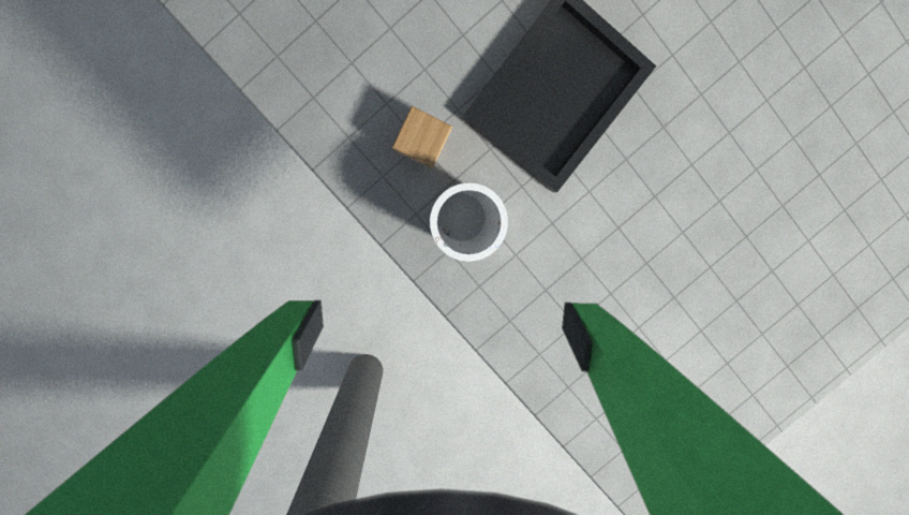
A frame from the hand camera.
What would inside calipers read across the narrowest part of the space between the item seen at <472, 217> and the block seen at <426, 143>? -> 1.6 centimeters.
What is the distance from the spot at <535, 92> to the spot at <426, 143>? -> 8.7 centimeters.
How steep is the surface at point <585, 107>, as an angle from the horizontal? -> 0 degrees.
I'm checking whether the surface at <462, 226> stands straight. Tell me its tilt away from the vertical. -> 90 degrees.
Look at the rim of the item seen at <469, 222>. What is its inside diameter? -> 3.8 centimeters.
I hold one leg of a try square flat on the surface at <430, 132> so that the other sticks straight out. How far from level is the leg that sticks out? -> 90 degrees.
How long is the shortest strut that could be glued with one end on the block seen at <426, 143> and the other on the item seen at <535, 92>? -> 1.2 centimeters.
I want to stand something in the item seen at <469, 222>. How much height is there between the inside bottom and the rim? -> 5.4 centimeters.
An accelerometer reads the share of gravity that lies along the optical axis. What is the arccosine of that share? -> 9 degrees.
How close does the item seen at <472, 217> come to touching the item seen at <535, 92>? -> 3.2 centimeters.
